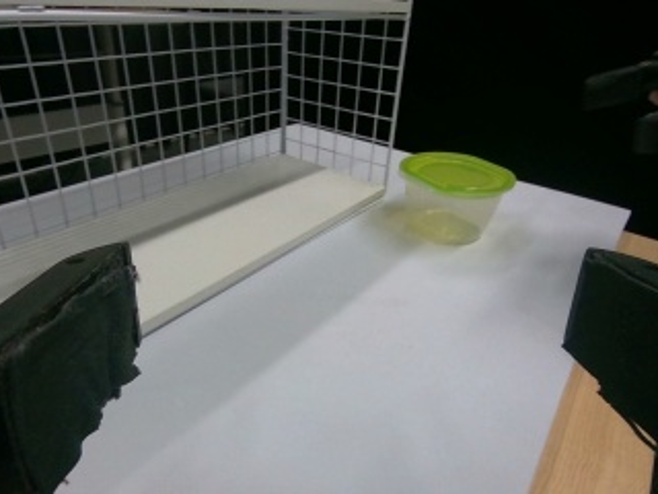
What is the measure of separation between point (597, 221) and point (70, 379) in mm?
550

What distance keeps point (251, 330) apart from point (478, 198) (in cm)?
22.2

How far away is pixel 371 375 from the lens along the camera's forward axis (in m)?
0.277

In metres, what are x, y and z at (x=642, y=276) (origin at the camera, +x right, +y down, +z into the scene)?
(0.053, 0.005, 0.077)

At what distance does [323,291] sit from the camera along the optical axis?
13.75 inches

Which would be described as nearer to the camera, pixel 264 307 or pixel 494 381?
pixel 494 381

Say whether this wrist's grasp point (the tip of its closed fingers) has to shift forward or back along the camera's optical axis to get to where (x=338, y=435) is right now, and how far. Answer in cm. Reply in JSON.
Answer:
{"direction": "forward", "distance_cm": 12.3}

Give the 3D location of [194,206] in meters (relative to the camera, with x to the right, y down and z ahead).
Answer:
(-0.130, -0.039, 0.425)

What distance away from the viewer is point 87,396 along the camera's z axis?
6.9 cm

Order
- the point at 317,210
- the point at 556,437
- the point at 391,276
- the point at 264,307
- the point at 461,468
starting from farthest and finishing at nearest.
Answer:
the point at 317,210 → the point at 391,276 → the point at 264,307 → the point at 556,437 → the point at 461,468

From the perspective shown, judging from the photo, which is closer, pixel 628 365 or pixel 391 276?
pixel 628 365

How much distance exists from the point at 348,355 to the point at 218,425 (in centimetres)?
9.3

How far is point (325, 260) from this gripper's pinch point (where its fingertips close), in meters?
0.274

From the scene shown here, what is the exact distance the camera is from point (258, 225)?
40.7 cm

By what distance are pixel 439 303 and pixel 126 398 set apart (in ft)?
0.745

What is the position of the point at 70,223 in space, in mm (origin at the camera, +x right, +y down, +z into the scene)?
(-229, -21, 385)

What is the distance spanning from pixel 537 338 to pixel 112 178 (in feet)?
1.460

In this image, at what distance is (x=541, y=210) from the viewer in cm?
51.6

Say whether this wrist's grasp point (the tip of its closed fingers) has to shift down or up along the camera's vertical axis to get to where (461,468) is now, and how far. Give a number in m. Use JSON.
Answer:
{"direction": "down", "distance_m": 0.104}

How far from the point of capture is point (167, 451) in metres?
0.218

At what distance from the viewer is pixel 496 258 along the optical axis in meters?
0.416

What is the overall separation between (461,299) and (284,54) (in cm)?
38.5

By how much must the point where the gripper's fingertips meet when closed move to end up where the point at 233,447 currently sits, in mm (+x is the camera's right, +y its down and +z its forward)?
(-54, 94, 110)

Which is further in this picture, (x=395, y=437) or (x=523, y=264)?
(x=523, y=264)

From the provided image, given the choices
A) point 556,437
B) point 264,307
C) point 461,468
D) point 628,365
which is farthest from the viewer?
point 264,307

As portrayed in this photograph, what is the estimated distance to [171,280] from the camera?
322 millimetres

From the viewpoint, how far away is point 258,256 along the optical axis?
362 millimetres
